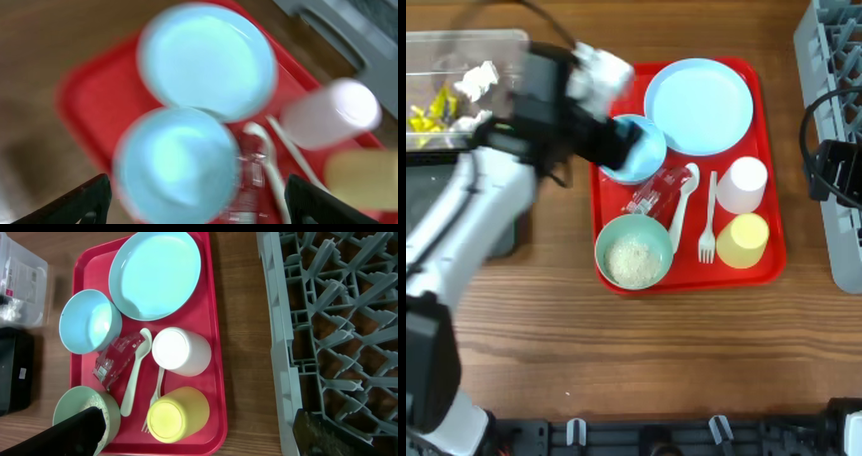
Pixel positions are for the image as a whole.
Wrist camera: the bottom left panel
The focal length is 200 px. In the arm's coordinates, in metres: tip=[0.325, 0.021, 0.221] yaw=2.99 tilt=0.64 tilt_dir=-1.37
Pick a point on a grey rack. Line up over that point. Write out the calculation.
Grey rack: at (273, 325)
Going straight down, the gripper lands at: (234, 389)
Error right in the image ≈ 0.058 m
Error up in the image ≈ 0.090 m
Image right, in the arm's axes = (cos(yaw), sin(yaw)) = (cos(2.99), sin(2.99)) = (-0.989, 0.151)
Image up, in the arm's axes = (-sin(yaw), cos(yaw)) = (-0.151, -0.989)
Move = error right × image right + error up × image up = 0.058 × (-0.989, 0.151) + 0.090 × (-0.151, -0.989) = (-0.071, -0.080) m
New position = tip + move = (0.325, 0.021) + (-0.071, -0.080) = (0.254, -0.059) m
Length of the move = √((-0.071)² + (-0.080)²) = 0.107 m
Lined up before moving (within 0.02 m)? 0.107 ≥ 0.02, so no
